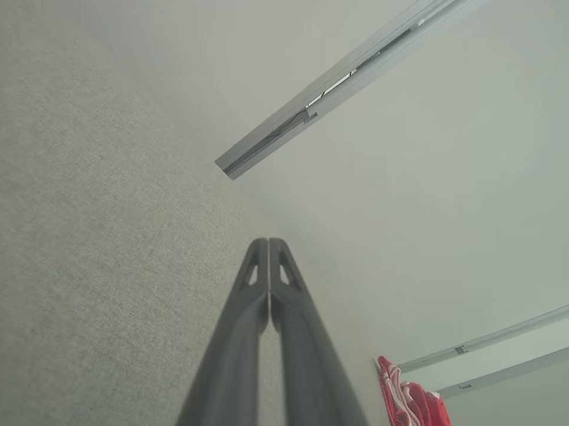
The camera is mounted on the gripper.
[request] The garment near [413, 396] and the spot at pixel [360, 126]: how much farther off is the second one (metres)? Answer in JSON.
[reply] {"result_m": 0.213}
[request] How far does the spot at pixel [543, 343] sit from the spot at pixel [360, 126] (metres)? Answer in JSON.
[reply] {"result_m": 1.074}
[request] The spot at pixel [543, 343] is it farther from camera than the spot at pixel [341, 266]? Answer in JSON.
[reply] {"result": true}
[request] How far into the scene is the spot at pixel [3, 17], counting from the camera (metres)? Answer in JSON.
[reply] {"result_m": 0.211}
